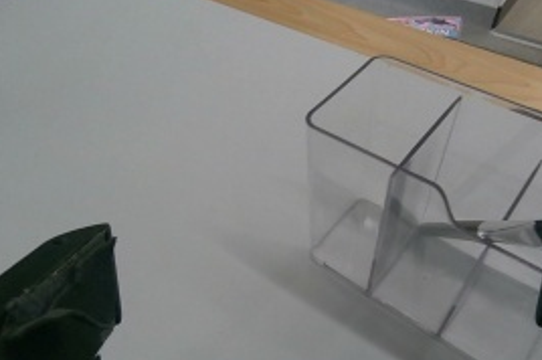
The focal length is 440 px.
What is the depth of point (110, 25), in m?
0.436
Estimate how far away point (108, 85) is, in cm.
37.5
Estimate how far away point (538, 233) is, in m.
0.103
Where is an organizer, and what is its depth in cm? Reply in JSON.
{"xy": [482, 164], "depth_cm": 20.7}
